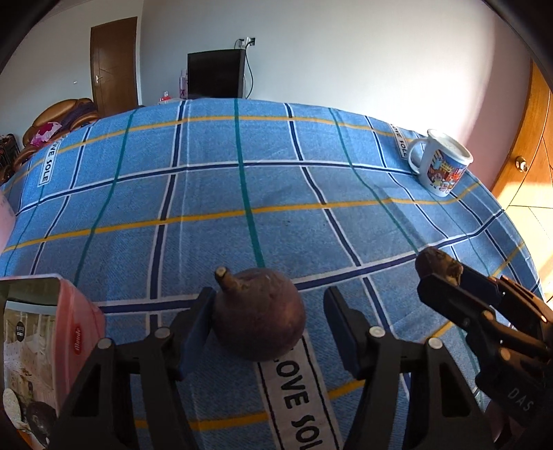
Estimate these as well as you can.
more remote of the purple fruit located at column 259, row 315 and the surface at column 188, row 93 ... surface at column 188, row 93
sensor-to-surface at column 287, row 126 distance (inches) ... 10.5
which nearer the surface at column 96, row 288 or the surface at column 183, row 345 ... surface at column 183, row 345
the surface at column 252, row 109 z distance from camera (inches) ... 10.2
deeper of the surface at column 355, row 75 and the surface at column 241, row 180 ... surface at column 355, row 75
measured distance the surface at column 183, row 345 to the purple fruit located at column 259, row 315 (inches) ... 1.4
range the surface at column 287, row 126 to the surface at column 355, row 75 (inches) ... 37.9
